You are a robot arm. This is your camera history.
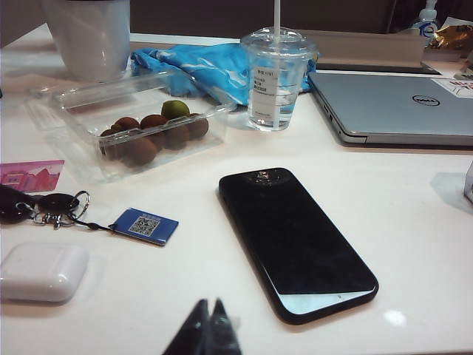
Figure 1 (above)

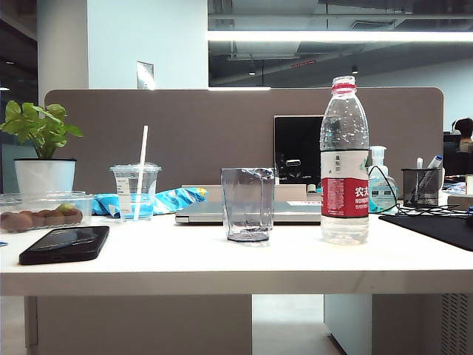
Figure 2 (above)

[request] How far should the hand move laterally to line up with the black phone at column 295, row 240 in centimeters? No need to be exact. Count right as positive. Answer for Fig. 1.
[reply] 5
